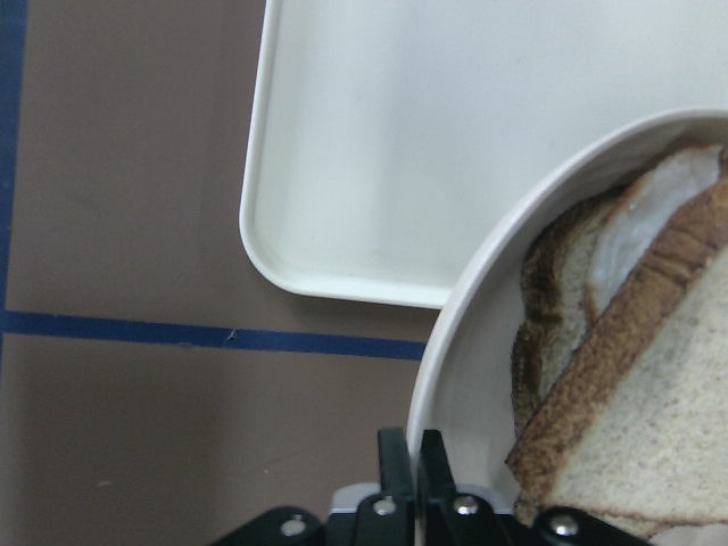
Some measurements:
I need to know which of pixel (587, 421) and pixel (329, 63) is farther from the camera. Pixel (329, 63)
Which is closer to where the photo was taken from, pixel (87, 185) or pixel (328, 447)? Pixel (87, 185)
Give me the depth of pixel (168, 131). 0.249 metres
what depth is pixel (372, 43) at 0.267 metres
